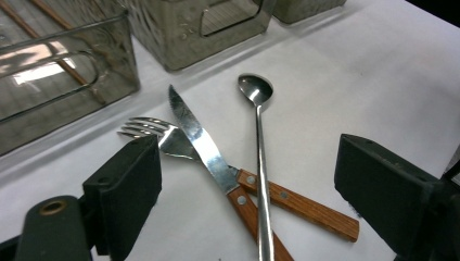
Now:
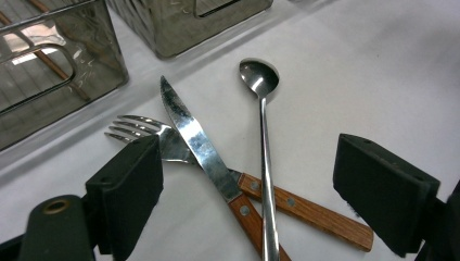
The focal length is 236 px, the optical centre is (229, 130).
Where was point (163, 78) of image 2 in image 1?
[171, 87]
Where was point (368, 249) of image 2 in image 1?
[354, 239]
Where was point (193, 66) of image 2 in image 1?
[197, 79]
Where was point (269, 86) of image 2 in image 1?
[264, 96]
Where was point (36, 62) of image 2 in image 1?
[60, 71]
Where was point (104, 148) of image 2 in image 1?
[116, 145]
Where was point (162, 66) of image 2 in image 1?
[169, 78]
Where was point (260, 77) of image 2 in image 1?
[257, 89]
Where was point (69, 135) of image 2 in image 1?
[86, 133]
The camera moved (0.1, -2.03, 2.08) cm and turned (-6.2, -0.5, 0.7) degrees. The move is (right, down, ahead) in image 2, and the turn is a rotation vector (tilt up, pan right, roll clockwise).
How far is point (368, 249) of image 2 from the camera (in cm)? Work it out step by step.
Same point in image 1: (354, 239)
Lens distortion: small
With the camera's turn undone = (354, 239) rotated by (6.2, 0.5, -0.7) degrees = (352, 208)
Parallax in y = 208 - 249 = -41 px
Pixels from centre = 208 - 130 = 78 px
Depth = (focal length × move down - pixels from centre × move ahead) / parallax = (236 × (-2.03) - 78 × 2.08) / (-41) = (-479.08 - 162.24) / (-41) = -641.32 / (-41) = 15.6 cm
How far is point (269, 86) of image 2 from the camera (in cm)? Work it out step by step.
Same point in image 1: (264, 96)
Lens distortion: small
With the camera's turn undone = (264, 96) rotated by (6.2, 0.5, -0.7) degrees = (266, 69)
Parallax in y = 69 - 86 = -17 px
Pixels from centre = 69 - 130 = -61 px
Depth = (focal length × move down - pixels from centre × move ahead) / parallax = (236 × (-2.03) - (-61) × 2.08) / (-17) = (-479.08 - (-126.88)) / (-17) = -352.2 / (-17) = 20.7 cm
